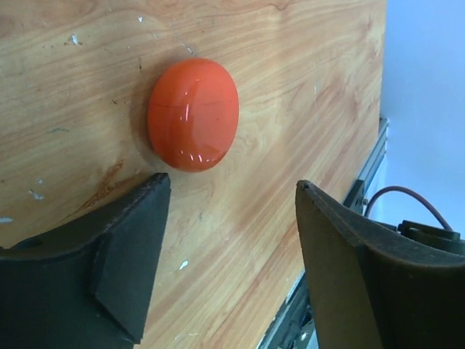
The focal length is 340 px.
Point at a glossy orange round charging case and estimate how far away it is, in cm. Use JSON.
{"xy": [193, 113], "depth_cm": 13.4}
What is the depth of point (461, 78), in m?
0.561
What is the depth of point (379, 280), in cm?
6.6
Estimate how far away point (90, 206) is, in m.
0.123
